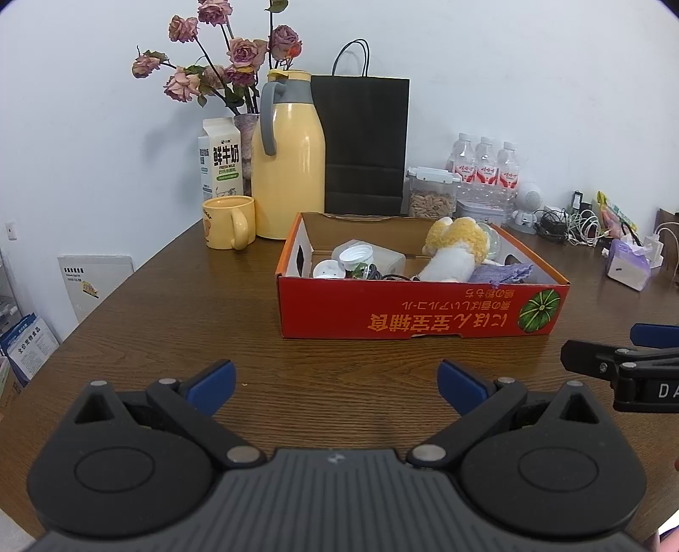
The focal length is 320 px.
Prompt: Along the viewing direction, how far away is the spot at <235, 223>? I need it in cm. Reply in plain English.
Response: Relative to the camera, the spot at <235, 223> sits at a depth of 48 centimeters.

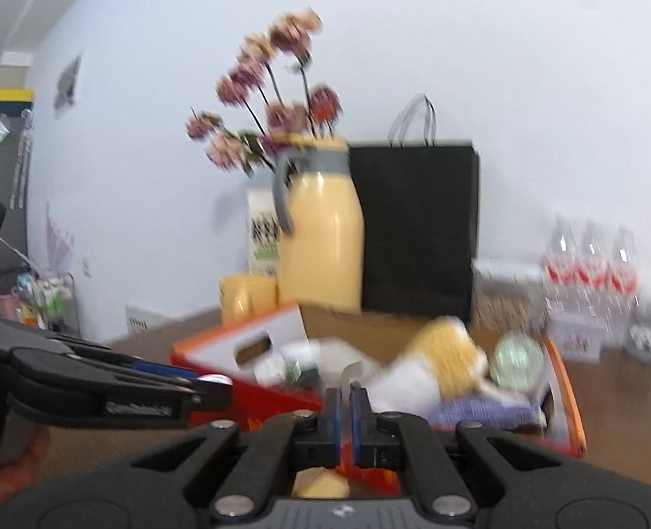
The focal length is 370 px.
Prompt: Along the viewing direction, how far away is the spot at <436, 474>? I need it in cm. Reply in plain English.
Response: Relative to the camera, the spot at <436, 474> sits at a depth of 6 centimeters.

